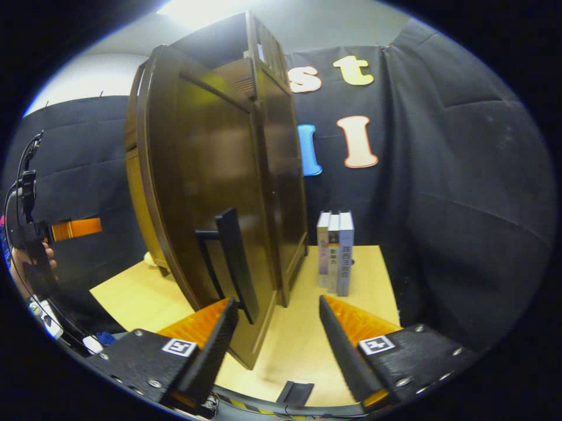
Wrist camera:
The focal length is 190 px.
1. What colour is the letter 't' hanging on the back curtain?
The letter 't' is yellow.
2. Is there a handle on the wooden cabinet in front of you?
Yes, there is.
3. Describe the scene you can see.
A brown wooden cabinet with a door stands on a pale tabletop, with a few books standing upright beside it. Dark curtains hang behind, decorated with large colourful letter shapes. My gripper's two fingers reach in from the bottom, and part of another gripper and a hand can be seen at the left edge.
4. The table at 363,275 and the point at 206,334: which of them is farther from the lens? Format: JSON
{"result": "table at 363,275"}
